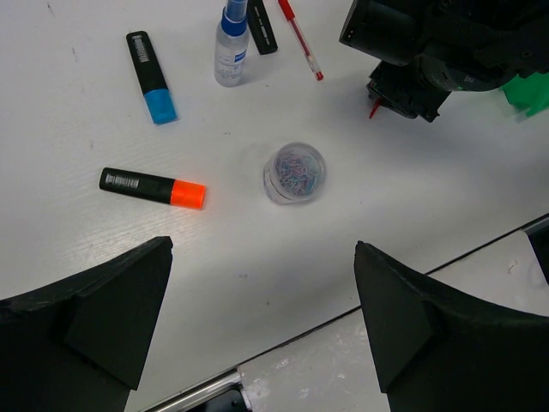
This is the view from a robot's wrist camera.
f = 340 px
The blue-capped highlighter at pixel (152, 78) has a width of 26 millimeters.
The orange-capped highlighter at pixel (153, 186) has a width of 26 millimeters.
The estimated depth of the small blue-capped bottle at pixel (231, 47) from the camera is 314 millimeters.
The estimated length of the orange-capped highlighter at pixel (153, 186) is 106 millimeters.
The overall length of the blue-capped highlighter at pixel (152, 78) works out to 106 millimeters.
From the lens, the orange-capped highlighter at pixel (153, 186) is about 344 millimeters away.
